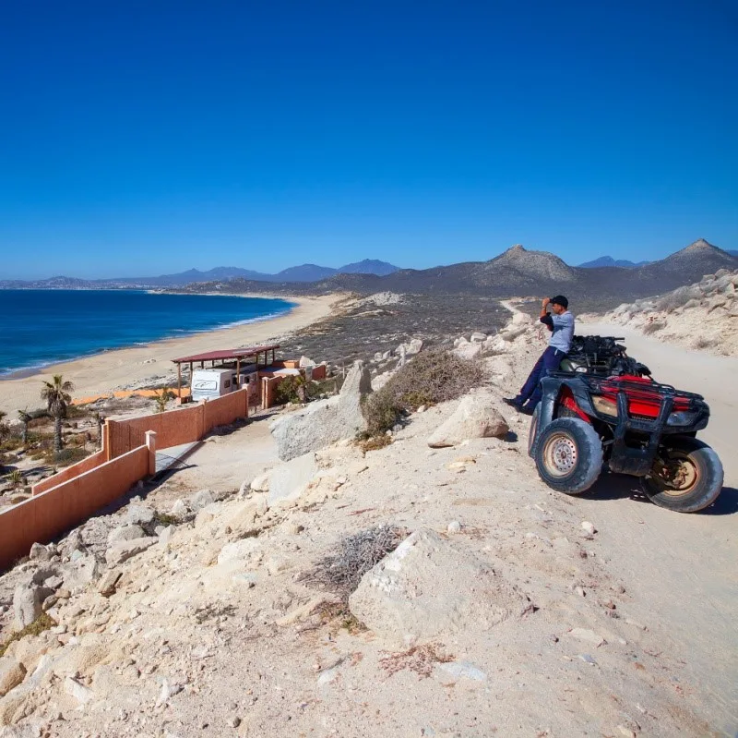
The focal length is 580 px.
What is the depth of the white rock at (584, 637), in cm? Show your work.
Opposite edges: (570, 629), (605, 644)
Actual size: about 23.9 cm
Apparent size = sqrt((605 - 570)^2 + (644 - 629)^2) = 38 px
Distance = focal length * actual size / apparent size = 580 * 23.9 / 38 = 364.8 cm
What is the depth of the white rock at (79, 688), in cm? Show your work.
Opposite edges: (65, 679), (89, 700)
Actual size: about 22.6 cm
Apparent size = sqrt((89 - 65)^2 + (700 - 679)^2) = 32 px
Distance = focal length * actual size / apparent size = 580 * 22.6 / 32 = 409.6 cm
